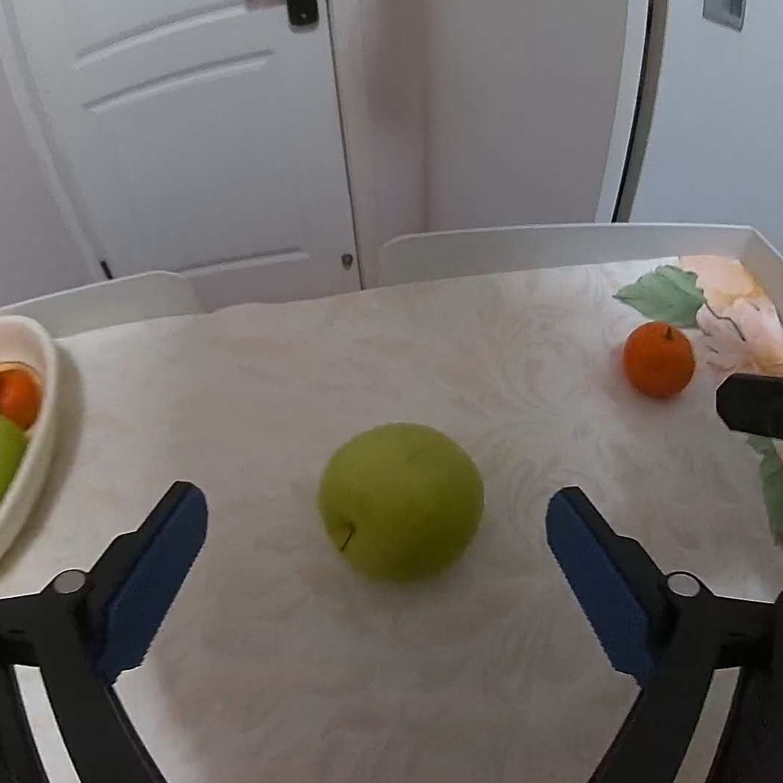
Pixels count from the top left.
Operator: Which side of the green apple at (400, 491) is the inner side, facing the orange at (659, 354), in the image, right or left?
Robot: Right
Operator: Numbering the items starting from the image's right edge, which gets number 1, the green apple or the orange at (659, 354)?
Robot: The orange
